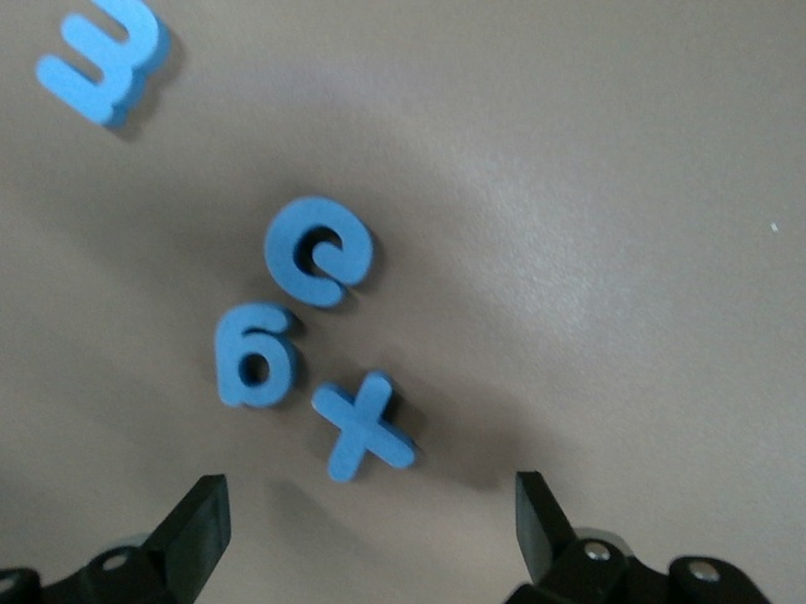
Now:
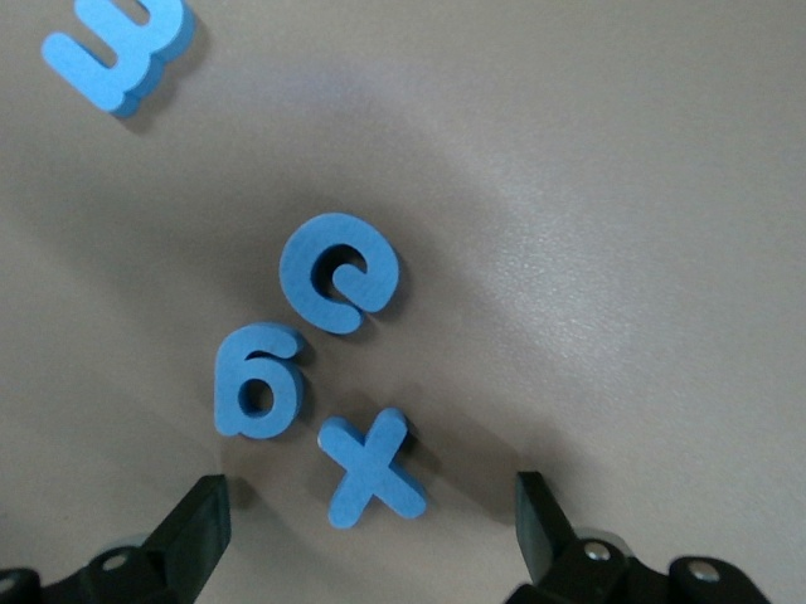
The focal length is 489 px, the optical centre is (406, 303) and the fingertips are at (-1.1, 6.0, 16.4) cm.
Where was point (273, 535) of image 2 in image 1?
[282, 494]
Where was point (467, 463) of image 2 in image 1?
[452, 420]
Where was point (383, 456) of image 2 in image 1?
[372, 413]
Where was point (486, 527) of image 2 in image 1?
[474, 477]
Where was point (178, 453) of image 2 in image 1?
[188, 426]
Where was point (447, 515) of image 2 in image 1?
[436, 464]
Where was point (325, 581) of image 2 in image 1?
[333, 535]
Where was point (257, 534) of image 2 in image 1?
[267, 495]
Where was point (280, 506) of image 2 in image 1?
[284, 467]
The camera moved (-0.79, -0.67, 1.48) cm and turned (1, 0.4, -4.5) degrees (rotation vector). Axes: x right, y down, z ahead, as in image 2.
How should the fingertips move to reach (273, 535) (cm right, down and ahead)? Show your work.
In image 1: (282, 494)
Lens distortion: small
Corrected for the turn = (282, 494) rotated by (-1, -0.4, 4.5) degrees = (262, 494)
Parallax in y = 494 - 535 = -41 px
Pixels from centre = 494 - 303 = 191 px
Depth = (focal length * move down - pixels from centre * move ahead) / parallax = (489 * (-0.67) - 191 * 1.48) / (-41) = (-327.63 - 282.68) / (-41) = -610.31 / (-41) = 14.9 cm
Right of the camera = (x - centre x) * depth / focal length = (273 - 406) * 14.9 / 489 = -4.1 cm
Down from the camera = (y - centre y) * depth / focal length = (535 - 303) * 14.9 / 489 = 7.1 cm
Offset = (right, down, depth) - fingertips = (-4.1, 7.1, 14.9) - (-1.1, 6.0, 16.4) = (-3.0, 1.1, -1.5) cm
Between the fingers? maybe
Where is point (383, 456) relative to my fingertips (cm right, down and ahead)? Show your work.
In image 1: (372, 413)
Lens distortion: small
Corrected for the turn = (372, 413) rotated by (-1, -0.4, 4.5) degrees = (360, 419)
Parallax in y = 419 - 456 = -37 px
Pixels from centre = 419 - 303 = 116 px
Depth = (focal length * move down - pixels from centre * move ahead) / parallax = (489 * (-0.67) - 116 * 1.48) / (-37) = (-327.63 - 171.68) / (-37) = -499.31 / (-37) = 13.5 cm
Right of the camera = (x - centre x) * depth / focal length = (383 - 406) * 13.5 / 489 = -0.6 cm
Down from the camera = (y - centre y) * depth / focal length = (456 - 303) * 13.5 / 489 = 4.2 cm
Offset = (right, down, depth) - fingertips = (-0.6, 4.2, 13.5) - (-1.1, 6.0, 16.4) = (0.5, -1.8, -2.9) cm
Between the fingers? no
